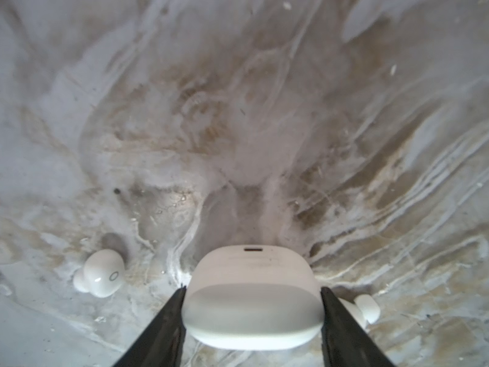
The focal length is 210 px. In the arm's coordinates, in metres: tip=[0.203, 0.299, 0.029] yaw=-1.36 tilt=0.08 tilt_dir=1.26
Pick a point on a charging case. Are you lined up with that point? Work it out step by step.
Charging case: at (252, 305)
Going straight down, the gripper lands at: (250, 298)
Gap right in the image ≈ 0.001 m
Gap up in the image ≈ 0.010 m, after correcting for the viewing angle (in raw pixels, the point is below the landing spot)
Image right, in the arm's axes = (cos(yaw), sin(yaw)) = (cos(-1.36), sin(-1.36)) = (0.209, -0.978)
Image up, in the arm's axes = (-sin(yaw), cos(yaw)) = (0.978, 0.209)
Move = gap right × image right + gap up × image up = 0.001 × (0.209, -0.978) + 0.010 × (0.978, 0.209) = (0.010, 0.001) m
Target = tip + move = (0.203, 0.299) + (0.010, 0.001) = (0.213, 0.300) m
Distance to move = √(0.010² + 0.001²) = 0.010 m
Lined up (within 0.02 m)? 0.010 < 0.02, so yes
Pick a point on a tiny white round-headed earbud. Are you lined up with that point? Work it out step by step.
Tiny white round-headed earbud: at (101, 277)
Going straight down, the gripper lands at: (250, 298)
Gap right in the image ≈ -0.067 m
Gap up in the image ≈ 0.010 m
Image right, in the arm's axes = (cos(yaw), sin(yaw)) = (cos(-1.36), sin(-1.36)) = (0.209, -0.978)
Image up, in the arm's axes = (-sin(yaw), cos(yaw)) = (0.978, 0.209)
Move = gap right × image right + gap up × image up = -0.067 × (0.209, -0.978) + 0.010 × (0.978, 0.209) = (-0.004, 0.068) m
Target = tip + move = (0.203, 0.299) + (-0.004, 0.068) = (0.199, 0.367) m
Distance to move = √((-0.004)² + 0.068²) = 0.068 m
Lined up (within 0.02 m)? 0.068 ≥ 0.02, so no
